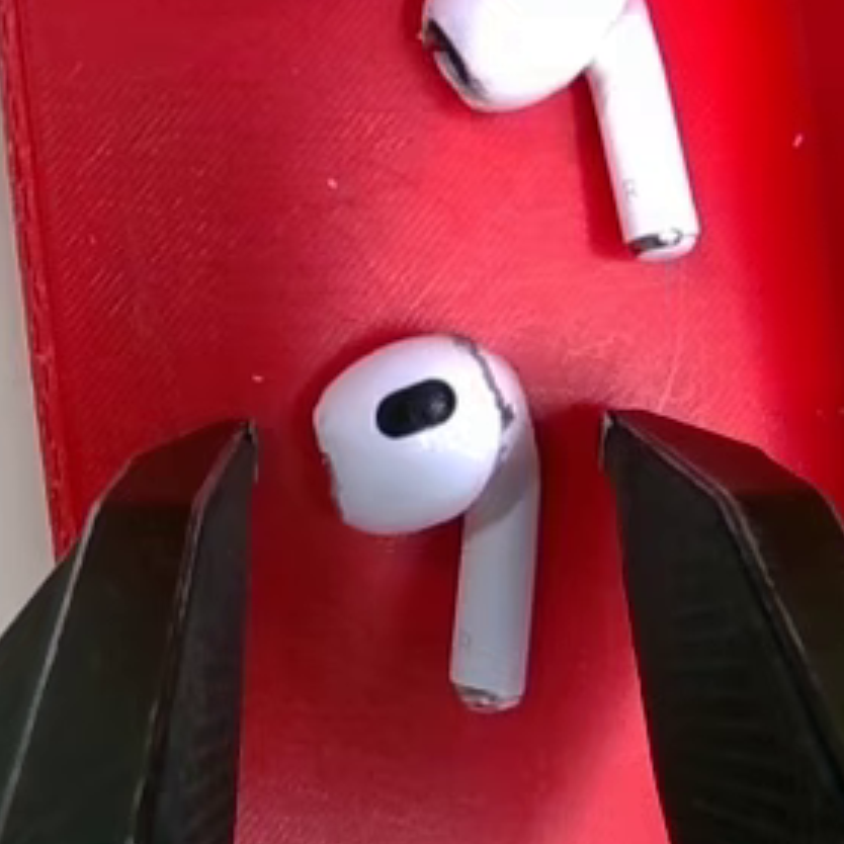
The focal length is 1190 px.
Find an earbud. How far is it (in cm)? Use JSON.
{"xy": [423, 426], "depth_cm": 10.1}
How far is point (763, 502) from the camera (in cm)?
7.5
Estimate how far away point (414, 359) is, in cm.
10.3
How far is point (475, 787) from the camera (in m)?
0.108
